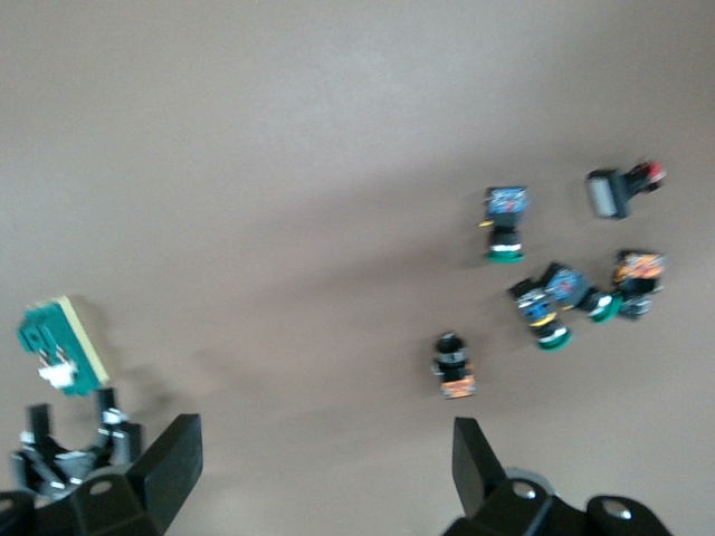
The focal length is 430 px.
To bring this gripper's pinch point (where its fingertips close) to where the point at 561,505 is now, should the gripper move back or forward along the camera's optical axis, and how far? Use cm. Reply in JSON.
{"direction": "back", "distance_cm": 5.6}

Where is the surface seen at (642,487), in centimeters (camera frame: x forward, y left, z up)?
(56.4, -37.3, -28.7)

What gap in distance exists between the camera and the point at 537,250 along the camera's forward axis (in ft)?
1.570

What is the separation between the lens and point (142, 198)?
1.596ft

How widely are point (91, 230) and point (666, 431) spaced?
2.440 ft

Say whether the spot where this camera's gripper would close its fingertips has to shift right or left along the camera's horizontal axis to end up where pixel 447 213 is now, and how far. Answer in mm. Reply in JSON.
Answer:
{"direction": "right", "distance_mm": 106}

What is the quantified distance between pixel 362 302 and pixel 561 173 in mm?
257

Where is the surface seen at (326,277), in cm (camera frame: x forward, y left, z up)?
(50.2, 3.9, -0.9)

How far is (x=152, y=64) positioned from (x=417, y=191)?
0.306 m

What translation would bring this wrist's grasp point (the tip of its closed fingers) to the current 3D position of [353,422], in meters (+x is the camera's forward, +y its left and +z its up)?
(0.397, -0.002, -0.139)

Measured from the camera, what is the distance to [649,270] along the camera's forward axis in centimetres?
45.2

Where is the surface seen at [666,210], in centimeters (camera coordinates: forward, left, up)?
(45.7, -32.7, 6.3)

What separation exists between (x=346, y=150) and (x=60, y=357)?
0.422 m

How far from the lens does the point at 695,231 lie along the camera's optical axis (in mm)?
462

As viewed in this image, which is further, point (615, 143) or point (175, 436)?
point (615, 143)

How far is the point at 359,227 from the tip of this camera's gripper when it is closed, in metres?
0.336

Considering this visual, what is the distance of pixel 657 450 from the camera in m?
0.546

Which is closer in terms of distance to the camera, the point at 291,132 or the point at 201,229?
the point at 291,132

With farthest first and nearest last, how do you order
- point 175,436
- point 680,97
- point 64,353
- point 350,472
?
point 350,472, point 64,353, point 680,97, point 175,436

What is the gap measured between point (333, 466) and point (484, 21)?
1.824 feet

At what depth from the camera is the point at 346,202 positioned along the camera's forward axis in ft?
1.558

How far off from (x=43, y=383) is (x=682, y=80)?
82.5 centimetres

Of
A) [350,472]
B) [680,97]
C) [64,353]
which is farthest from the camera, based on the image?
[350,472]

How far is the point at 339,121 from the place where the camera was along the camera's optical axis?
45.0 centimetres

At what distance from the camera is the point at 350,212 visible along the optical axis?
0.478 meters

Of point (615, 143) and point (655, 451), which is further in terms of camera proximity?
point (655, 451)

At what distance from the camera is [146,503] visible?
113 millimetres
